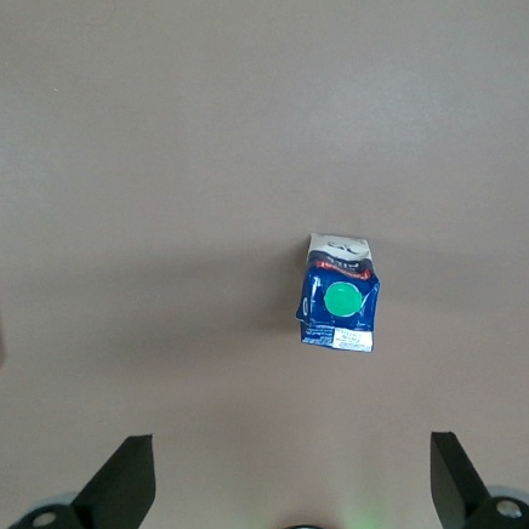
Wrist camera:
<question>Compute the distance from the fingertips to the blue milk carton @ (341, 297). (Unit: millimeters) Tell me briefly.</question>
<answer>Approximately 276 mm.</answer>
